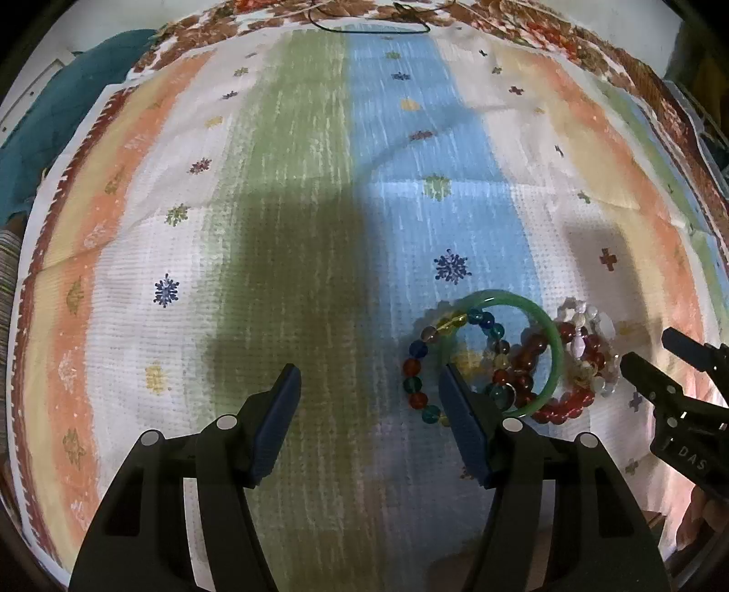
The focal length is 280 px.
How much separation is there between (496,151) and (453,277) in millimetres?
127

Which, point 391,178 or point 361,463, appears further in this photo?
point 391,178

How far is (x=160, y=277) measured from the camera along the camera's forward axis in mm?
154

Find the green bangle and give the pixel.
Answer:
(554, 346)

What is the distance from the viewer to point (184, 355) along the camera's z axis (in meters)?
0.139

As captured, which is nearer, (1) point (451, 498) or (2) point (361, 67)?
(1) point (451, 498)

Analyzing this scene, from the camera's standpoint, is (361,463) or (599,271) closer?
(361,463)

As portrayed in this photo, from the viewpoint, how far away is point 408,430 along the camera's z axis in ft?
0.437

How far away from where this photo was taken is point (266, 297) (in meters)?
0.154

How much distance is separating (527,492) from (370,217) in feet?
0.535

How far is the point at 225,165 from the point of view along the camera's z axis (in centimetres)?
18.5

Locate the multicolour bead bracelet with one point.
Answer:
(413, 351)

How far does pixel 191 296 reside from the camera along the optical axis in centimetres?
15.1

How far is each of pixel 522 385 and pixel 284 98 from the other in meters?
0.308

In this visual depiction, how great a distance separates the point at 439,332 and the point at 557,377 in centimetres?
7.5

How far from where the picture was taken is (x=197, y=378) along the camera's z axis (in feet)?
0.443

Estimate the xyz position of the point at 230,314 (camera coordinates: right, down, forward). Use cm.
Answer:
(-8.1, 0.8, 14.9)

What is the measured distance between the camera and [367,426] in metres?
0.133

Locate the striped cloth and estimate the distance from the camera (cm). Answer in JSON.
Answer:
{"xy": [296, 182], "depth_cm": 18.0}

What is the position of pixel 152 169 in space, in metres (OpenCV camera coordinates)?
(-0.209, -0.127, 0.187)
